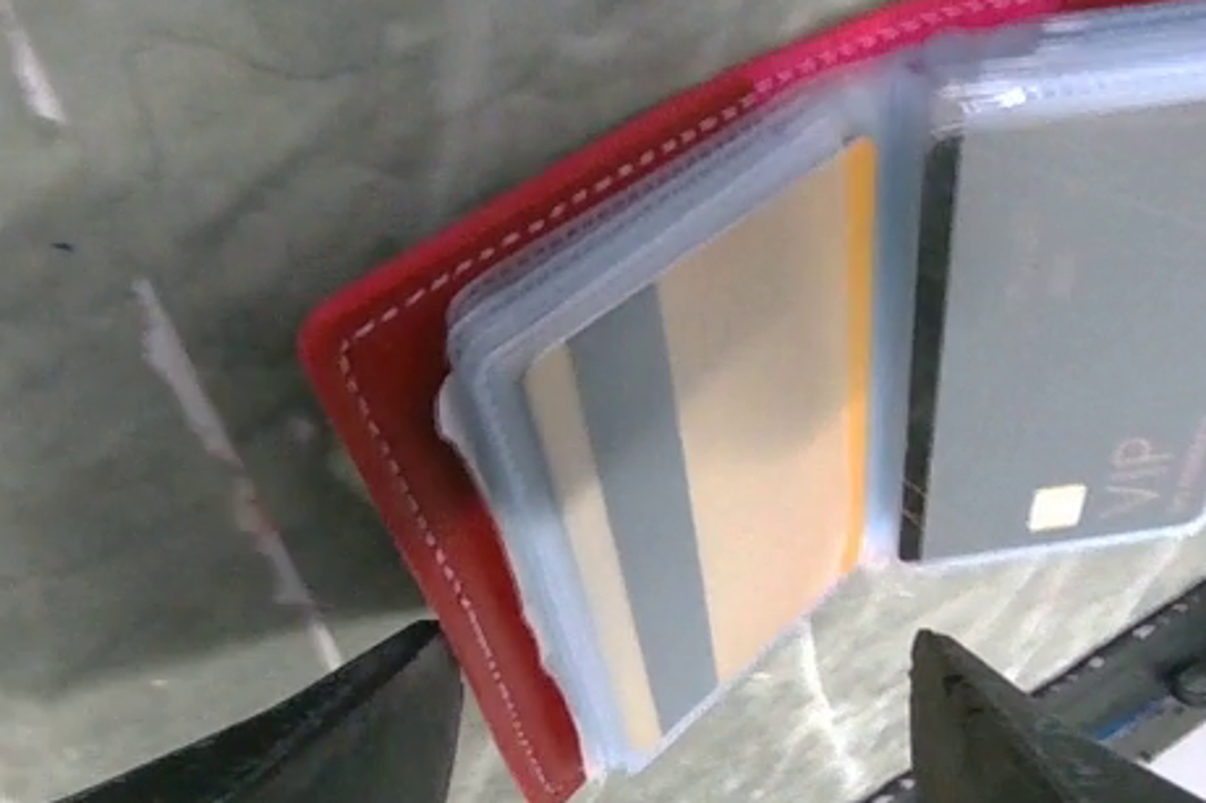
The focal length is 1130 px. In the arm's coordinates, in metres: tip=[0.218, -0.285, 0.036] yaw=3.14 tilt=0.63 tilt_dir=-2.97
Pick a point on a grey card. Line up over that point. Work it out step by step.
Grey card: at (1128, 302)
Spot straight below the gripper: (648, 608)
Gap right in the picture ≈ 0.072 m
Gap up in the picture ≈ 0.029 m
Picture right, in the arm's axes = (cos(yaw), sin(yaw)) = (cos(3.14), sin(3.14)) = (-1.000, 0.002)
Picture up, in the arm's axes = (-sin(yaw), cos(yaw)) = (-0.002, -1.000)
Move = gap right * picture right + gap up * picture up = 0.072 * (-1.000, 0.002) + 0.029 * (-0.002, -1.000) = (-0.072, -0.029) m
Target = tip + move = (0.218, -0.285) + (-0.072, -0.029) = (0.146, -0.314) m
Distance to move = sqrt((-0.072)^2 + (-0.029)^2) = 0.078 m
Lined up before the move (within 0.02 m)? 0.078 >= 0.02, so no
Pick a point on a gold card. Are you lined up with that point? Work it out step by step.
Gold card: at (749, 406)
Spot straight below the gripper: (648, 608)
Gap right in the picture ≈ 0.017 m
Gap up in the picture ≈ 0.026 m
Picture right, in the arm's axes = (cos(yaw), sin(yaw)) = (cos(3.14), sin(3.14)) = (-1.000, 0.002)
Picture up, in the arm's axes = (-sin(yaw), cos(yaw)) = (-0.002, -1.000)
Move = gap right * picture right + gap up * picture up = 0.017 * (-1.000, 0.002) + 0.026 * (-0.002, -1.000) = (-0.017, -0.026) m
Target = tip + move = (0.218, -0.285) + (-0.017, -0.026) = (0.201, -0.311) m
Distance to move = sqrt((-0.017)^2 + (-0.026)^2) = 0.031 m
Lined up (within 0.02 m)? 0.031 >= 0.02, so no
